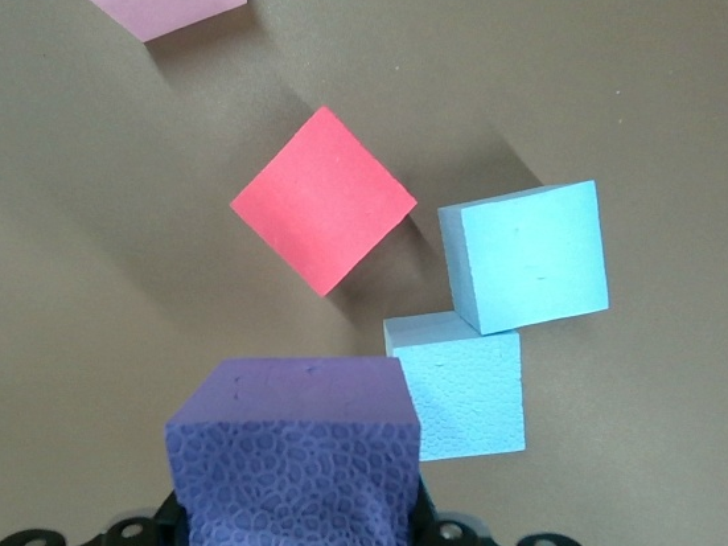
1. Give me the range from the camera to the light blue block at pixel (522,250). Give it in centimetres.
23.2 cm
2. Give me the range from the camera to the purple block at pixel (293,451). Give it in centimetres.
11.9 cm
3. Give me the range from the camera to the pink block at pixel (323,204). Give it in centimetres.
23.1 cm
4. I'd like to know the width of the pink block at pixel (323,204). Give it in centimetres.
6.0 cm
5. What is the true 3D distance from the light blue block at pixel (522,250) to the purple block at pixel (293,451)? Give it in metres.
0.159 m
